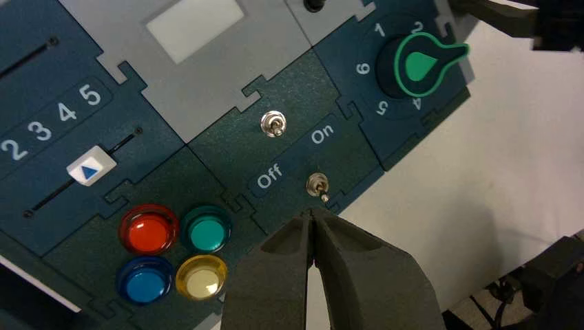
the top switch width estimate (m)	0.017
